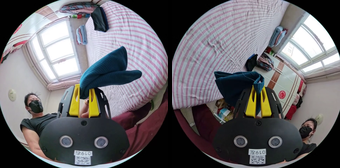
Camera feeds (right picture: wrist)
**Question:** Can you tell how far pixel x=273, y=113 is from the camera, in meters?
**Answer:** 0.06

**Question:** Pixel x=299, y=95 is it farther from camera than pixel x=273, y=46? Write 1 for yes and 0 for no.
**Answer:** 1

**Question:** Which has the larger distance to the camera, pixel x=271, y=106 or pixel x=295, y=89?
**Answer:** pixel x=295, y=89

